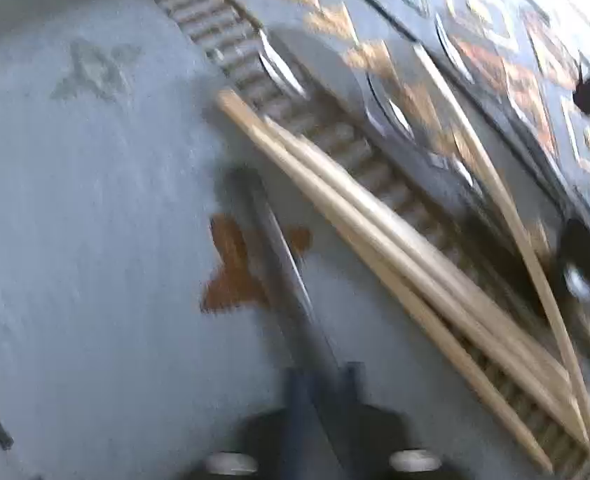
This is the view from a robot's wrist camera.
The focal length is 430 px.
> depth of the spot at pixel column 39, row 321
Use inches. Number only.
5.4
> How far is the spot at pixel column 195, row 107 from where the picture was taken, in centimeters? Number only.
17.4
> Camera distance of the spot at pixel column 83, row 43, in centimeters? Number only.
17.3
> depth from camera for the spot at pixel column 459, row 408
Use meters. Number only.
0.156
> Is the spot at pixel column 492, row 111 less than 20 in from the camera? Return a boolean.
true
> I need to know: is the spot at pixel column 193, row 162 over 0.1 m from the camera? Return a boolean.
true
